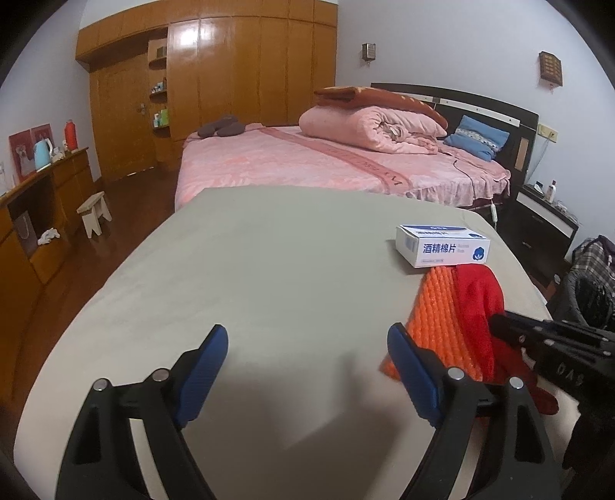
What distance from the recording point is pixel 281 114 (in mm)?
2734

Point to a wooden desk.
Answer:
(46,200)

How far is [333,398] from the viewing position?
0.134 meters

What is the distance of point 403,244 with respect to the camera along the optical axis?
0.795ft

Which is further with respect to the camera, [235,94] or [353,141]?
[235,94]

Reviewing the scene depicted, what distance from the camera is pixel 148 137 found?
2427 mm

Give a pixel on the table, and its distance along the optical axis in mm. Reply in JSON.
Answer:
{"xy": [269, 269], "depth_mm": 234}

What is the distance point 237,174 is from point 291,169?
0.170 meters

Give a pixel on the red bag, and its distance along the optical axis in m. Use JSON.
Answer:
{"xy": [477, 304], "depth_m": 0.159}

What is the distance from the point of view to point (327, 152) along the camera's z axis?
91.8 centimetres

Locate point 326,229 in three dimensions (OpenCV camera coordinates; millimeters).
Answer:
(23, -42, 298)

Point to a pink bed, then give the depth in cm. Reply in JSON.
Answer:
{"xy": [327, 162], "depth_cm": 79.5}

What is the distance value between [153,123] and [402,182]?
3067 millimetres

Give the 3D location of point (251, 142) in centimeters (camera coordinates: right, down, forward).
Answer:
(-30.0, -63.6, 112.1)

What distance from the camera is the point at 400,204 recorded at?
1.209ft

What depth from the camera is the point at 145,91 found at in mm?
1996

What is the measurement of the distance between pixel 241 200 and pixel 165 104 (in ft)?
10.210

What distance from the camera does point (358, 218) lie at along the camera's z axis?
325mm

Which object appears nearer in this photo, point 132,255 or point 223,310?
point 223,310

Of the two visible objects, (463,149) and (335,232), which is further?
(463,149)

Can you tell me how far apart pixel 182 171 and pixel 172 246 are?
26.32 inches
